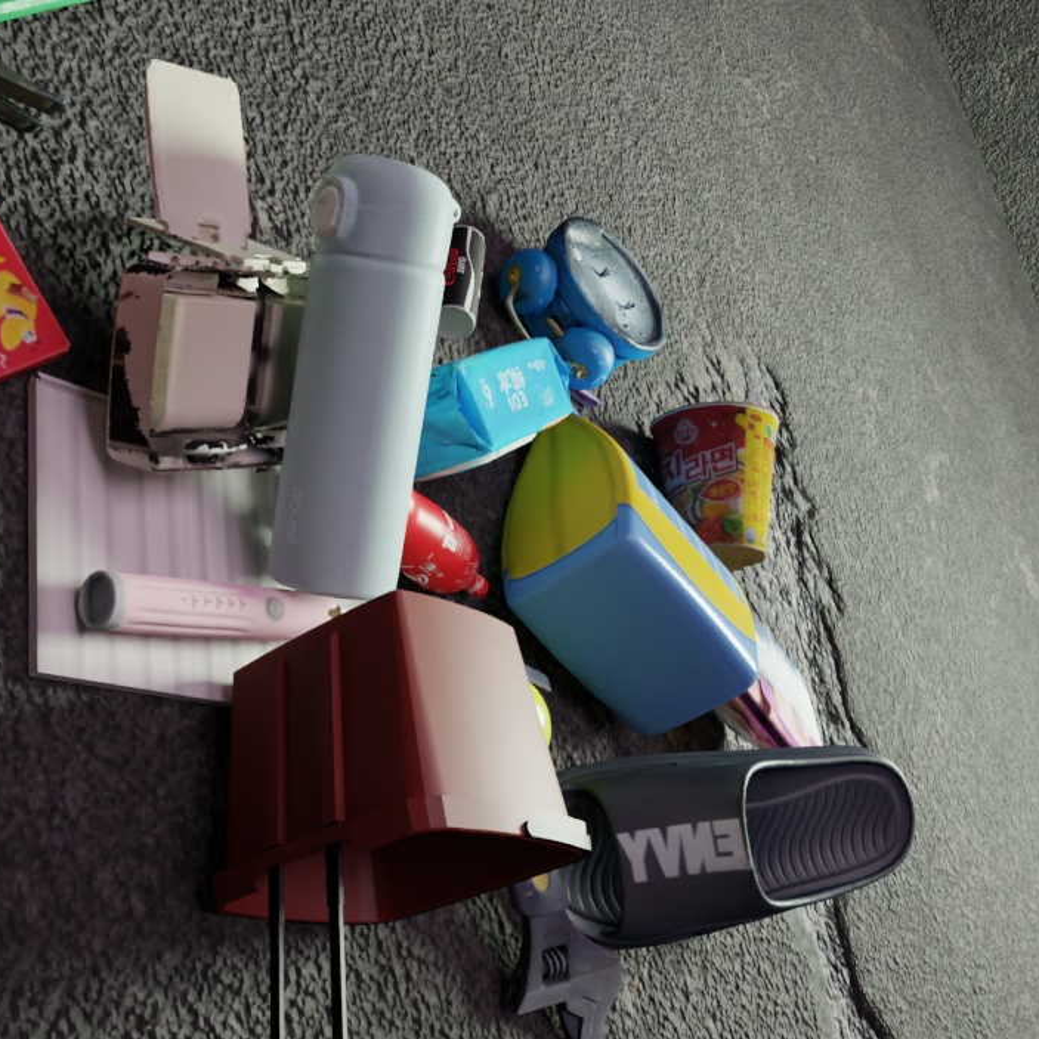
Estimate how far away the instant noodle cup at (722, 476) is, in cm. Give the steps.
Opposite edges: (732, 402), (732, 570)
Actual span ~ 13.0 cm
Span in the image = 570 - 402 = 168 px
Focal length ~ 1360 px
Distance from the camera = focal length * actual span / span in the image = 1360 * 13.0 / 168 = 105.2 cm
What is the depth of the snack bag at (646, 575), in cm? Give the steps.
Opposite edges: (532, 444), (746, 691)
Actual span ~ 21.8 cm
Span in the image = sqrt((746 - 532)**2 + (691 - 444)**2) = 327 px
Distance from the camera = focal length * actual span / span in the image = 1360 * 21.8 / 327 = 90.7 cm
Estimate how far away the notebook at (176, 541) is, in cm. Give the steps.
Opposite edges: (84, 387), (86, 685)
Actual span ~ 14.6 cm
Span in the image = sqrt((86 - 84)**2 + (685 - 387)**2) = 298 px
Distance from the camera = focal length * actual span / span in the image = 1360 * 14.6 / 298 = 66.6 cm
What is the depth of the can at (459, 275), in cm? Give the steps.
Opposite edges: (468, 224), (456, 340)
Actual span ~ 7.8 cm
Span in the image = sqrt((468 - 456)**2 + (340 - 224)**2) = 117 px
Distance from the camera = focal length * actual span / span in the image = 1360 * 7.8 / 117 = 90.7 cm
